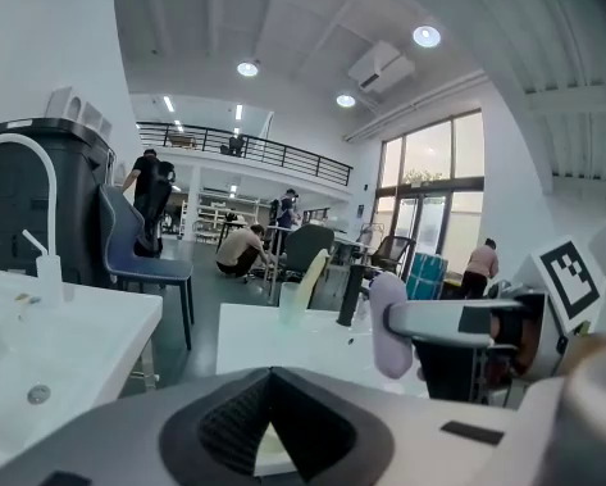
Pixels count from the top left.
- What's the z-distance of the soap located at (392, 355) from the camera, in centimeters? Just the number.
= 13.6
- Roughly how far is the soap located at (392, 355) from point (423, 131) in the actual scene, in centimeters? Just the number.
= 601.1
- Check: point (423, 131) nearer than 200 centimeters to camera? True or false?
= False
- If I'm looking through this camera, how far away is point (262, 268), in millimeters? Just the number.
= 2622
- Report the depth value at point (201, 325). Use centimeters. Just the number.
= 106.5
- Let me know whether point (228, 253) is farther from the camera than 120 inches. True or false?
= False
